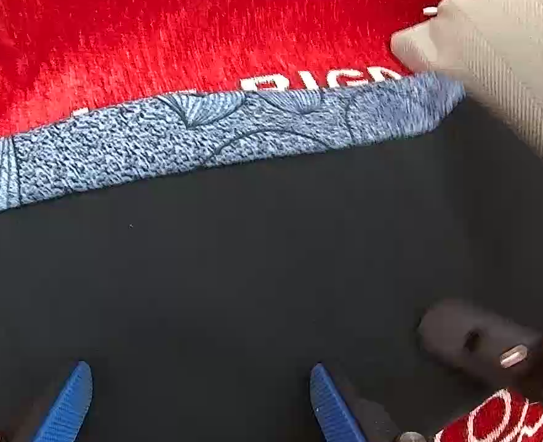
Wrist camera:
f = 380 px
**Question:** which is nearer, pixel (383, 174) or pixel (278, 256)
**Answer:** pixel (278, 256)

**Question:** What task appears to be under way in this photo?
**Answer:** Apparently handling or folding fabric

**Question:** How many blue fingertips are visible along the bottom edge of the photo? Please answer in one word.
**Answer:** Two

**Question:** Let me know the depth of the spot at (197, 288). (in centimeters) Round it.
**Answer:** 12

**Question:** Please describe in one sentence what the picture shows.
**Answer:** A large black expanse, apparently fabric, lies beside a patterned grey-blue strip and a shiny red surface with white lettering, with a beige ribbed item at the upper right and blue-tipped gripper fingers at the bottom.

